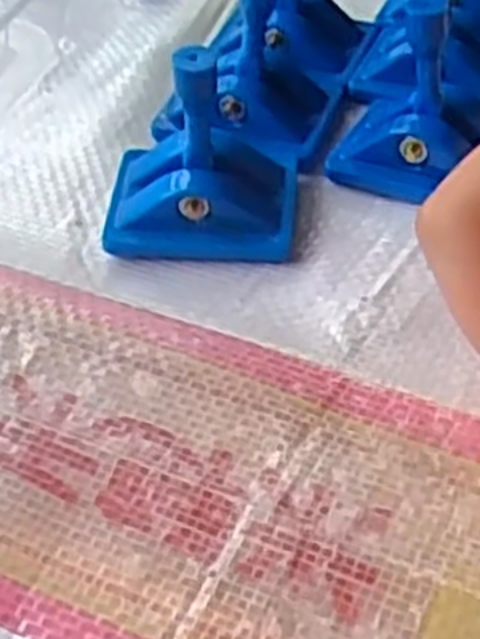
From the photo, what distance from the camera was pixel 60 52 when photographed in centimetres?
31.0

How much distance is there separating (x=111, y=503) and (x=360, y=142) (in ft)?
0.37

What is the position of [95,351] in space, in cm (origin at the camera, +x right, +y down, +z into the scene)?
(-3.0, 0.7, 21.6)

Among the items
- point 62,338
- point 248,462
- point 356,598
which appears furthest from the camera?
point 62,338

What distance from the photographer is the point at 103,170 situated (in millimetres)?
265

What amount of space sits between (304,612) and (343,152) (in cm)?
12.3

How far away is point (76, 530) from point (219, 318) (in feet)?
0.19

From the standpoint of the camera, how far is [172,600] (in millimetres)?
179

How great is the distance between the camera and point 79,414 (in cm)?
20.6

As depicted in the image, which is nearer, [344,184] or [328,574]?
[328,574]

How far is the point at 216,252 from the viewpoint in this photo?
0.24 m

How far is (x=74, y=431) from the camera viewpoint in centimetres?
20.3

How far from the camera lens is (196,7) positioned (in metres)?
0.32

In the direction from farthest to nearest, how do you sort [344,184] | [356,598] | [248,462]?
[344,184] > [248,462] > [356,598]

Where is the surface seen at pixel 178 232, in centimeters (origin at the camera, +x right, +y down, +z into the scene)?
(-1.4, -2.0, 23.7)

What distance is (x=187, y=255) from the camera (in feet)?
0.79

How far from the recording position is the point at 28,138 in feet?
0.92

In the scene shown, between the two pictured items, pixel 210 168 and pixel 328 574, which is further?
pixel 210 168

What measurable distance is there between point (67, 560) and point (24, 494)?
0.02 metres

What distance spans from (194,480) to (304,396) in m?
0.03

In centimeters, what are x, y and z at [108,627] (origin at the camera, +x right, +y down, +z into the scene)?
(-2.2, 5.2, 17.6)

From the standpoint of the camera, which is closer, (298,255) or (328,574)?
(328,574)

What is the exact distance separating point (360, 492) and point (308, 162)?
10.1 centimetres
